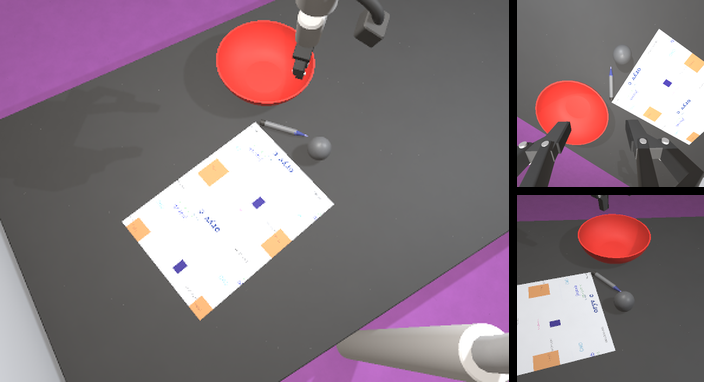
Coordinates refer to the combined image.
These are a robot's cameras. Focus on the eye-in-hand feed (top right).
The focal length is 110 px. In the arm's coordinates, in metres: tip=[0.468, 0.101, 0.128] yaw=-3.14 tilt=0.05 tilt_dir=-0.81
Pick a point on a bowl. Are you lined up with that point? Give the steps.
Bowl: at (573, 110)
Spot straight below the gripper: (606, 81)
Error right in the image: about -0.100 m
Error up in the image: about -0.085 m
Image right, in the arm's axes = (cos(yaw), sin(yaw)) = (cos(-3.14), sin(-3.14)) = (-1.000, -0.002)
Image up, in the arm's axes = (-sin(yaw), cos(yaw)) = (0.002, -1.000)
Move = error right * image right + error up * image up = -0.100 * (-1.000, -0.002) + (-0.085) * (0.002, -1.000) = (0.100, 0.085) m
New position = tip + move = (0.468, 0.101) + (0.100, 0.085) = (0.568, 0.186) m
Length of the move = sqrt(0.100^2 + 0.085^2) = 0.131 m
Lined up (within 0.02 m)? 0.131 >= 0.02, so no
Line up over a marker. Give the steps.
Marker: at (611, 85)
Spot straight below the gripper: (606, 81)
Error right in the image: about 0.013 m
Error up in the image: about -0.008 m
Image right, in the arm's axes = (cos(yaw), sin(yaw)) = (cos(-3.14), sin(-3.14)) = (-1.000, -0.002)
Image up, in the arm's axes = (-sin(yaw), cos(yaw)) = (0.002, -1.000)
Move = error right * image right + error up * image up = 0.013 * (-1.000, -0.002) + (-0.008) * (0.002, -1.000) = (-0.013, 0.008) m
New position = tip + move = (0.468, 0.101) + (-0.013, 0.008) = (0.455, 0.109) m
Length of the move = sqrt((-0.013)^2 + 0.008^2) = 0.015 m
Lined up to begin with (within 0.02 m)? 0.015 < 0.02, so yes
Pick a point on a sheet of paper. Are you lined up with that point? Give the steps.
Sheet of paper: at (676, 90)
Spot straight below the gripper: (606, 81)
Error right in the image: about 0.190 m
Error up in the image: about -0.029 m
Image right, in the arm's axes = (cos(yaw), sin(yaw)) = (cos(-3.14), sin(-3.14)) = (-1.000, -0.002)
Image up, in the arm's axes = (-sin(yaw), cos(yaw)) = (0.002, -1.000)
Move = error right * image right + error up * image up = 0.190 * (-1.000, -0.002) + (-0.029) * (0.002, -1.000) = (-0.190, 0.029) m
New position = tip + move = (0.468, 0.101) + (-0.190, 0.029) = (0.278, 0.130) m
Length of the move = sqrt((-0.190)^2 + 0.029^2) = 0.192 m
Lined up (within 0.02 m)? 0.192 >= 0.02, so no
